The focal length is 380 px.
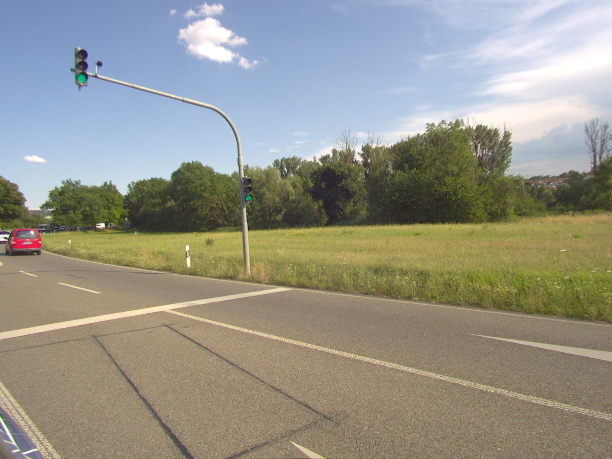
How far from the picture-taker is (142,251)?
20744 millimetres

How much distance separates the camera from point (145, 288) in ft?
34.1

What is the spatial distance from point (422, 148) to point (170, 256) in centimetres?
4549

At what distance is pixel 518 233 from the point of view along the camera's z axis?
1672 cm

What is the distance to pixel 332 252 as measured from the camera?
15263 mm

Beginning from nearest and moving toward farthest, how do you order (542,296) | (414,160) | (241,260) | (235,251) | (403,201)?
(542,296)
(241,260)
(235,251)
(403,201)
(414,160)

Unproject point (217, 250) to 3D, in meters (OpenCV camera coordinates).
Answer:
(-4.24, 0.99, 18.30)

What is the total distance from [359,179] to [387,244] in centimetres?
5332

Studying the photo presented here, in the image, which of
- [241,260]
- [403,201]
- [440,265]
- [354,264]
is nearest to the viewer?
[440,265]

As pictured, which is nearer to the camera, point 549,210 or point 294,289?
point 294,289

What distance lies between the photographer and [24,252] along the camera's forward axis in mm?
24823

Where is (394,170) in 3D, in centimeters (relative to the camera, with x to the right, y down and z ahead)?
(1314, -859, 5672)

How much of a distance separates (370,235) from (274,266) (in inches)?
387

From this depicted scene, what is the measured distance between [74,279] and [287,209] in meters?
57.3

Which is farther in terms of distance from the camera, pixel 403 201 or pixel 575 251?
pixel 403 201

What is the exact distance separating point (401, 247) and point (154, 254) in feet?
41.9

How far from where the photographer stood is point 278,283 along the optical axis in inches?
435

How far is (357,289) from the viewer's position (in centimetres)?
946

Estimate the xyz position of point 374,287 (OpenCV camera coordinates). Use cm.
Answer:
(170, 139, 950)

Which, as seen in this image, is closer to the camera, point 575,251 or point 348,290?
point 348,290

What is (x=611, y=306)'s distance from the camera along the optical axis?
6.48 m

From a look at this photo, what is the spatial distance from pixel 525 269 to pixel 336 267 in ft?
16.3

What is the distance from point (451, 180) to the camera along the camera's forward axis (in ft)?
151
